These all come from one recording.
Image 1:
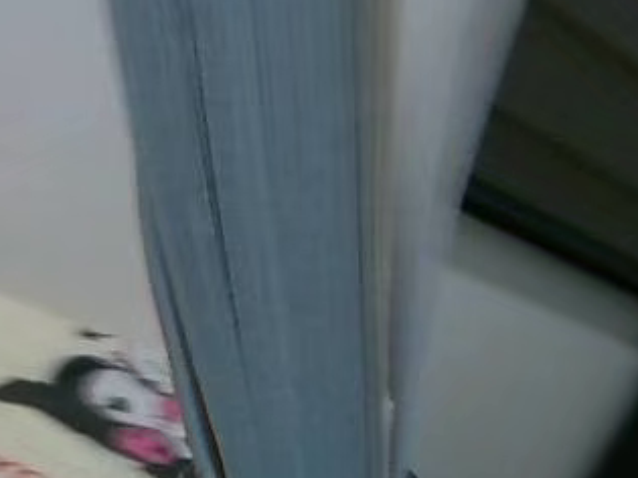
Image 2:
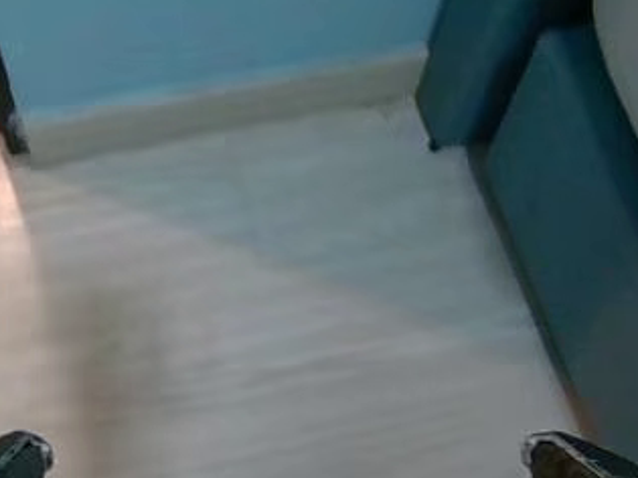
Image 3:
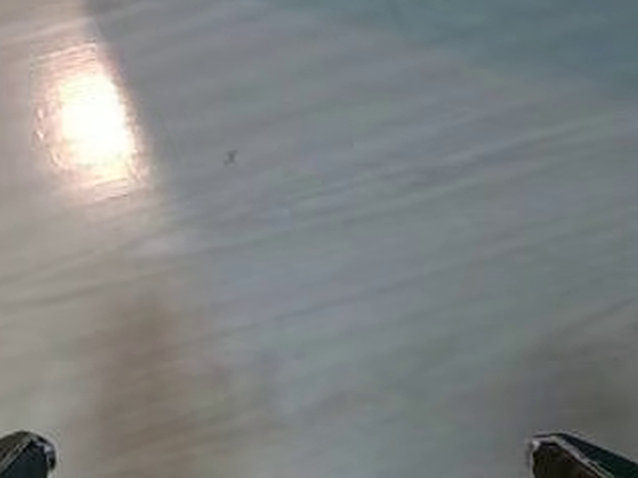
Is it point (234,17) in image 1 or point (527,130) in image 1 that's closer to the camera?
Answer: Point (234,17) in image 1
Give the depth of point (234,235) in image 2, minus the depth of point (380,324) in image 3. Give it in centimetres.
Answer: 31.0 cm
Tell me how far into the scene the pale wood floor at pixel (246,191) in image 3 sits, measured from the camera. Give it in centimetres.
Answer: Roughly 60.3 cm
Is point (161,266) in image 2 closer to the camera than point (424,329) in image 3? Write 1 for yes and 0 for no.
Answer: 0
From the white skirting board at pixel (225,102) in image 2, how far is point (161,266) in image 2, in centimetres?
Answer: Roughly 17.9 cm
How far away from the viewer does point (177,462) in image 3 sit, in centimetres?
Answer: Roughly 50.1 cm
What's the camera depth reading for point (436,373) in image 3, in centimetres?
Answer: Roughly 53.2 cm
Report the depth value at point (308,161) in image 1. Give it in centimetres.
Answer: Roughly 6.7 cm
